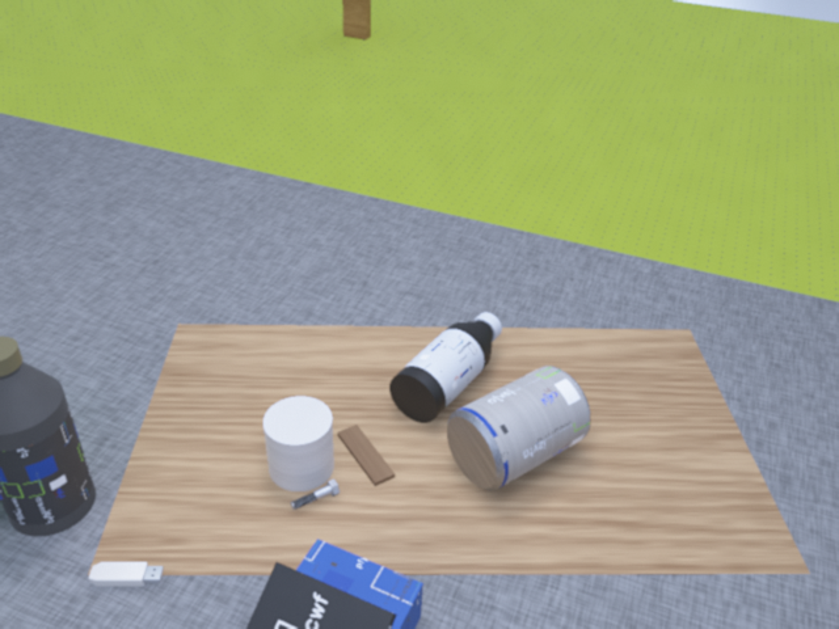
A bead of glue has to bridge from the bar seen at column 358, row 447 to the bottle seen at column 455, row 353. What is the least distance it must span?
4.2 cm
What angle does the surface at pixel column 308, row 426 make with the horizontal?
0 deg
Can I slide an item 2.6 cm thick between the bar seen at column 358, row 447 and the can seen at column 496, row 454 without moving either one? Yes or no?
yes
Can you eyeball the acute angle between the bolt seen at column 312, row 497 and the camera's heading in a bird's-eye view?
56 deg
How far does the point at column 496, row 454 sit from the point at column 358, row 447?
13.8 cm
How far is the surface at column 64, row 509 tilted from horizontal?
90 deg
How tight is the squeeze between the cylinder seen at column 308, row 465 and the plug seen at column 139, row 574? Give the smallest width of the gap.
11.4 cm
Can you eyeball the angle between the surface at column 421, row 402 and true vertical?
0 deg
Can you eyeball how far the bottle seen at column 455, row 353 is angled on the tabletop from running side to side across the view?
55 deg
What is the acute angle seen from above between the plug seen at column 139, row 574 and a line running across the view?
1 deg
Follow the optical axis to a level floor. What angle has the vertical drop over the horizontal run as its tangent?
37 deg
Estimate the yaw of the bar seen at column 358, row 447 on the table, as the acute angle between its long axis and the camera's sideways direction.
58 deg
